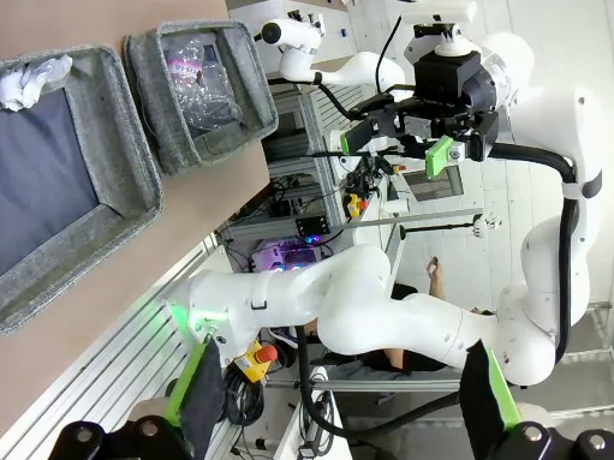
The camera sees point (591, 366) at a depth of 2.63 m.
In this image, the depth of point (459, 458) is roughly 2.24 m.
Point (285, 1) sits 1.54 m from the camera.
Measured from the camera, the farther of point (100, 438) and point (251, 352) is point (251, 352).
In terms of distance to the camera, between point (220, 42) and point (100, 315) the larger belongs to point (220, 42).
